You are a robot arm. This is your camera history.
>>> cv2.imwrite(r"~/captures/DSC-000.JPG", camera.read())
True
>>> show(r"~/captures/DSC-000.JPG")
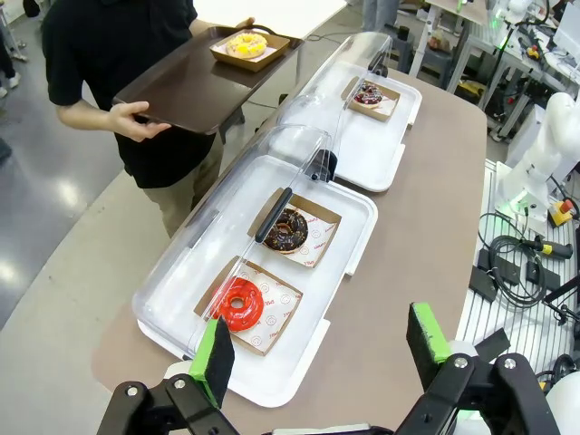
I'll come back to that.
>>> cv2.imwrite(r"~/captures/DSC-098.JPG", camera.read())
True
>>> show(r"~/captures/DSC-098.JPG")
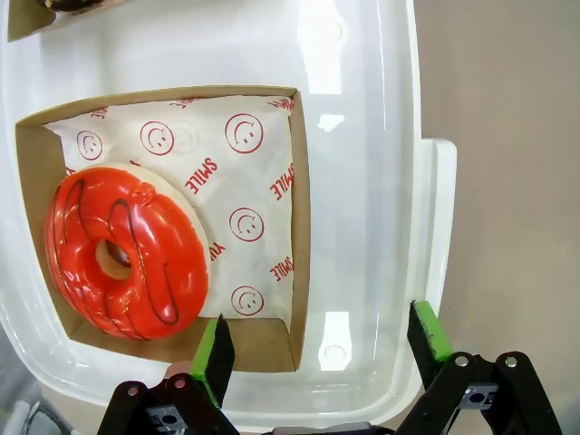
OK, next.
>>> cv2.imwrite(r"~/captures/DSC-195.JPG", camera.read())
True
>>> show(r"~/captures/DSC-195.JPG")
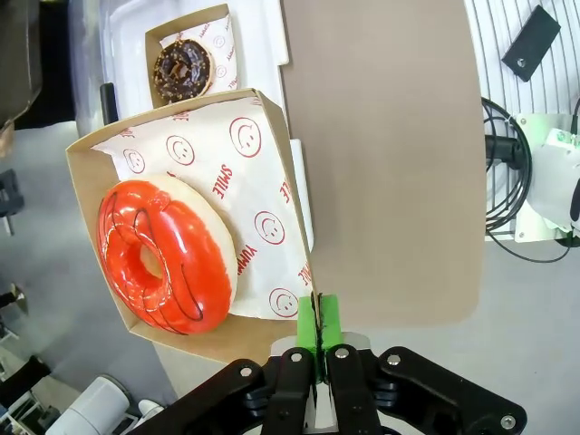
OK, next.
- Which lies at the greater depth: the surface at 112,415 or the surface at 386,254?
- the surface at 112,415
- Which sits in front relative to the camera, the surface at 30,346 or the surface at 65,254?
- the surface at 65,254
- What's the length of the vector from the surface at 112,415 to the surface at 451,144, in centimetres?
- 233.4 centimetres
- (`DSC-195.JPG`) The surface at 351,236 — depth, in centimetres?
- 44.5 centimetres
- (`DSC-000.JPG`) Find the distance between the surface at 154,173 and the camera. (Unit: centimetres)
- 88.9 centimetres
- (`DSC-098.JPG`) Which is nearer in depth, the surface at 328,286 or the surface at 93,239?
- the surface at 93,239
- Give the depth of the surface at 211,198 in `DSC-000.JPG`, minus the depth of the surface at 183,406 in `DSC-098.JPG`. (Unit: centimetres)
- 59.3 centimetres
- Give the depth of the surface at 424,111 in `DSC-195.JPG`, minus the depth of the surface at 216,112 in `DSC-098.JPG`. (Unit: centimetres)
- 24.0 centimetres
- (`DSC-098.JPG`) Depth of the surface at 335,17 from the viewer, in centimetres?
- 13.2 centimetres
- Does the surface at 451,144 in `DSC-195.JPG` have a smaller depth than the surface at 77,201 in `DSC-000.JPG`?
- yes
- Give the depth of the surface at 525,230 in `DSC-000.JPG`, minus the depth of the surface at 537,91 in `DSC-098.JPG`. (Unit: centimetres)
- 88.8 centimetres
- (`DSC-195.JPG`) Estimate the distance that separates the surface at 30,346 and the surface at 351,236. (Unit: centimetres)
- 294.4 centimetres
